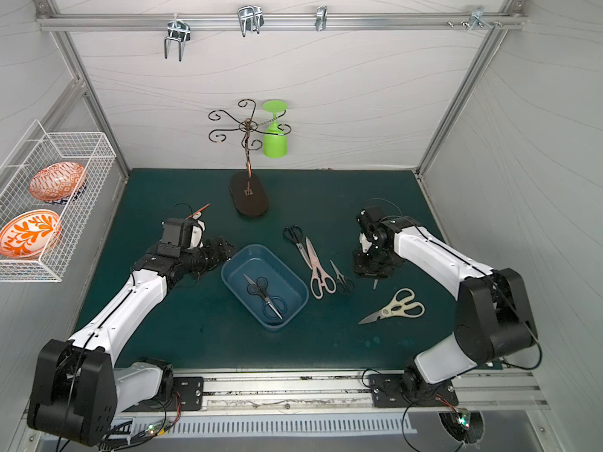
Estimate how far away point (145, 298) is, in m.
0.534
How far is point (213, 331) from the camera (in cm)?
85.3
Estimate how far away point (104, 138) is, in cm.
77.7
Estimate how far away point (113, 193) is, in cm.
119.6
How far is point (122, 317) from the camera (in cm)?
48.2
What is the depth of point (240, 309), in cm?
84.2
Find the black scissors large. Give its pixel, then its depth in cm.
(268, 302), 88.3 cm
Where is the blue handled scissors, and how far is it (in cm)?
(274, 308), 87.1 cm
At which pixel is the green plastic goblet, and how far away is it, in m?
(274, 140), 1.007 m
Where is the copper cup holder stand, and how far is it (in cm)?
(249, 192), 114.7 cm
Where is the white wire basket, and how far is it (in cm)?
(30, 223), 64.9 cm
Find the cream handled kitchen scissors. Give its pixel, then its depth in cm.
(372, 318), 88.1 cm
